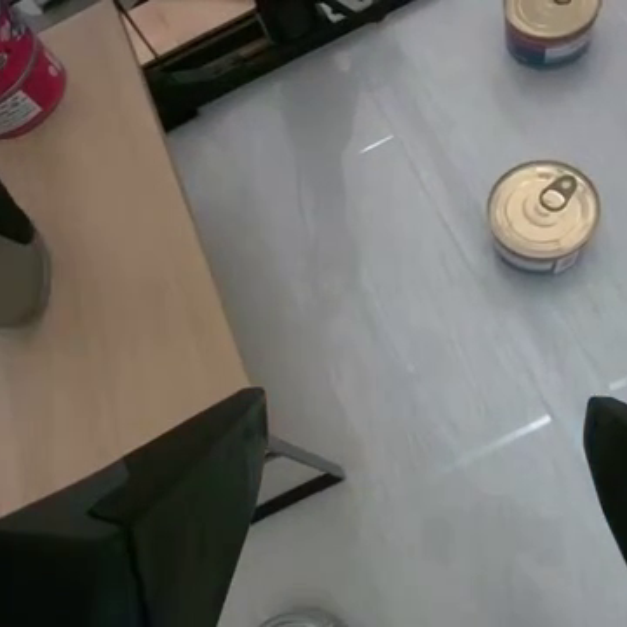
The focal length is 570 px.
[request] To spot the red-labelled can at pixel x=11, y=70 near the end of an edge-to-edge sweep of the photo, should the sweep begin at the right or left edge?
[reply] Right
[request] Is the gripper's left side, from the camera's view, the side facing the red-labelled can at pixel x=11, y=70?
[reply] Yes
